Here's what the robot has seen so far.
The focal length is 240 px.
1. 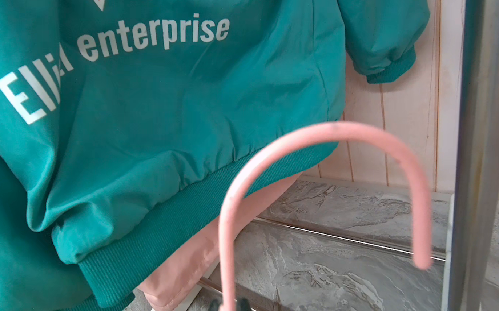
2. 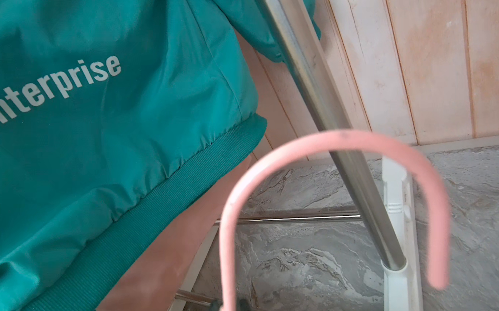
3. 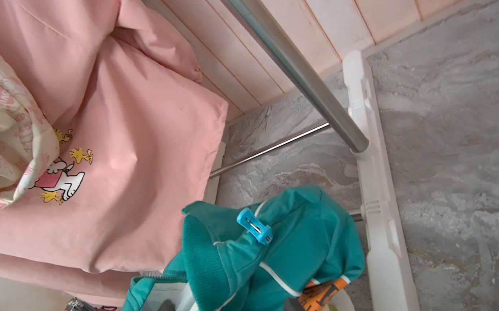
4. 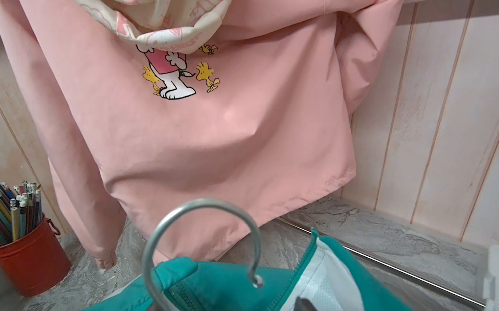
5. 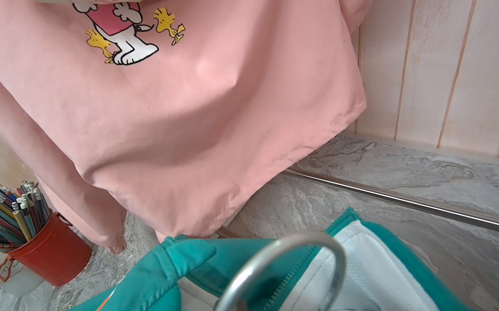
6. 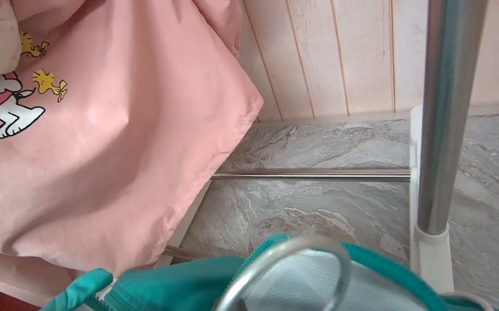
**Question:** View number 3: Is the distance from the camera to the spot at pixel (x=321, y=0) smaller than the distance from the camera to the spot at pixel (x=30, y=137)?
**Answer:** nope

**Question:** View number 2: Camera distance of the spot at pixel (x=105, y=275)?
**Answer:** about 199 mm

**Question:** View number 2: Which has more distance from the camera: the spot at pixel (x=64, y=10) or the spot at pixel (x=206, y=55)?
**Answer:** the spot at pixel (x=206, y=55)

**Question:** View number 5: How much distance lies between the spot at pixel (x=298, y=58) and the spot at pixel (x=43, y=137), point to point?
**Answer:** about 295 mm

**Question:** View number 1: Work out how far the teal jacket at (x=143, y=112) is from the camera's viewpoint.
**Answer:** about 204 mm

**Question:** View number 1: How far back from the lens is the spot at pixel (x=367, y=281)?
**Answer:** about 363 mm

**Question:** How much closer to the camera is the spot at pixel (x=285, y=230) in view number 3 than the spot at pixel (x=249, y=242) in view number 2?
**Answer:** 278 mm

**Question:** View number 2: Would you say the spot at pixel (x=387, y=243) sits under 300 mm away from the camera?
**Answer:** yep

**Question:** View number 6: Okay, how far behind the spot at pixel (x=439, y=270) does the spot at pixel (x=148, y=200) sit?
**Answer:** about 95 mm

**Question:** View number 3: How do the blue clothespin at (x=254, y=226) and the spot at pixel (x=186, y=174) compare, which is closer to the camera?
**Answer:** the blue clothespin at (x=254, y=226)

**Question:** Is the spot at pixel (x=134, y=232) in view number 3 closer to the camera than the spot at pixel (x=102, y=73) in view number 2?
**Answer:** nope

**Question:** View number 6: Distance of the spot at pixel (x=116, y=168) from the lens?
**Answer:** about 284 mm

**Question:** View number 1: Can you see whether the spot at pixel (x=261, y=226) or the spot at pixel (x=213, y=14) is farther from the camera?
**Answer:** the spot at pixel (x=261, y=226)

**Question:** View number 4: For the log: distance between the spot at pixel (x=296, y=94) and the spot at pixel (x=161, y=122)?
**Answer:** about 179 mm

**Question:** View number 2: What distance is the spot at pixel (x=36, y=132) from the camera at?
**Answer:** about 204 mm

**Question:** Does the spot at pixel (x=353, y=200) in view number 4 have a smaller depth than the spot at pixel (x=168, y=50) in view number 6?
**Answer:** nope

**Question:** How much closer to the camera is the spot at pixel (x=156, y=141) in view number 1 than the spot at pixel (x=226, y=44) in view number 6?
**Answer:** 141 mm

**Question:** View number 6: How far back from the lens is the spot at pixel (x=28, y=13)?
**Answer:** about 234 mm

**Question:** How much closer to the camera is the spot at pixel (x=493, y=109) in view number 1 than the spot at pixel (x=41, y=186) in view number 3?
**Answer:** 209 mm

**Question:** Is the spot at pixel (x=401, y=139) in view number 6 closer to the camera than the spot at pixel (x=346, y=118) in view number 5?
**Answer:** nope

